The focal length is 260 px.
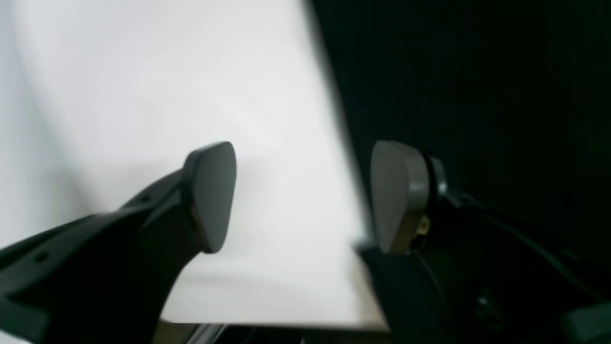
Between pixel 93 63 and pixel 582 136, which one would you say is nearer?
pixel 582 136

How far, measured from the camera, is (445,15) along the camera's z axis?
16.7 centimetres

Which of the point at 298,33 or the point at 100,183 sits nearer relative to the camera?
the point at 298,33

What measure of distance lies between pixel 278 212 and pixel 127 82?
21.8 centimetres

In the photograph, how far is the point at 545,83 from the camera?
15.9cm

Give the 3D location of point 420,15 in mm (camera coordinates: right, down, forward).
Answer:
(73, -106, 171)

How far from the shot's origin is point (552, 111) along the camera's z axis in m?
0.162

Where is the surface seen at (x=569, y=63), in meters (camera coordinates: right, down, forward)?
(0.155, -0.067, 0.151)

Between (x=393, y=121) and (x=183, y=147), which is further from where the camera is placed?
(x=183, y=147)

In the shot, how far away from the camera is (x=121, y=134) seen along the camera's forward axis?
29.7 cm

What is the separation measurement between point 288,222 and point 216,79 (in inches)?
5.94

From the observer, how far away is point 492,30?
161mm

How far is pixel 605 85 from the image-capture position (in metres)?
0.148

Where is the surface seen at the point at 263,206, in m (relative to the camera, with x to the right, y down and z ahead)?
(-0.047, 0.031, 0.256)

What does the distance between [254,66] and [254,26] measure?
0.102 ft

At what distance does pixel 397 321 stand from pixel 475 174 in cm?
14.3

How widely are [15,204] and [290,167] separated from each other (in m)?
0.376

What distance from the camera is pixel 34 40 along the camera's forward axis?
1.007 feet

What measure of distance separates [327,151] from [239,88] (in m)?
0.098

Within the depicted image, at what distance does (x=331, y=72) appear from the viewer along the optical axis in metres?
0.201

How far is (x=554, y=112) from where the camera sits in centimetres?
16.2
